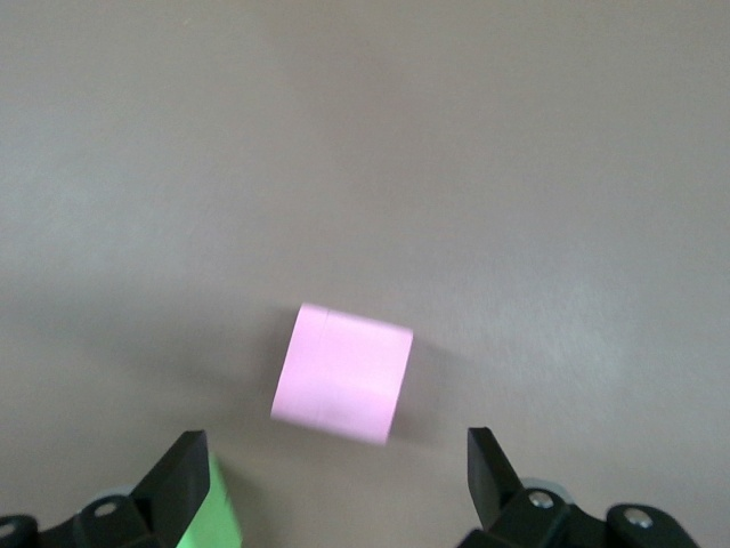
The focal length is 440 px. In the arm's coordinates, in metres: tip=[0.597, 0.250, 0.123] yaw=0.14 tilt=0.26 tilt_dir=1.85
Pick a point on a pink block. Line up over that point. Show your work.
Pink block: at (341, 372)
Where the gripper would land: (351, 407)
Error right in the image ≈ -0.006 m
Error up in the image ≈ 0.018 m
Image right, in the arm's axes = (cos(yaw), sin(yaw)) = (cos(0.14), sin(0.14)) = (0.990, 0.140)
Image up, in the arm's axes = (-sin(yaw), cos(yaw)) = (-0.140, 0.990)
Move = error right × image right + error up × image up = -0.006 × (0.990, 0.140) + 0.018 × (-0.140, 0.990) = (-0.008, 0.017) m
Target = tip + move = (0.597, 0.250) + (-0.008, 0.017) = (0.589, 0.267) m
Length of the move = √((-0.008)² + 0.017²) = 0.019 m
Already lined up (within 0.02 m)? 0.019 < 0.02, so yes
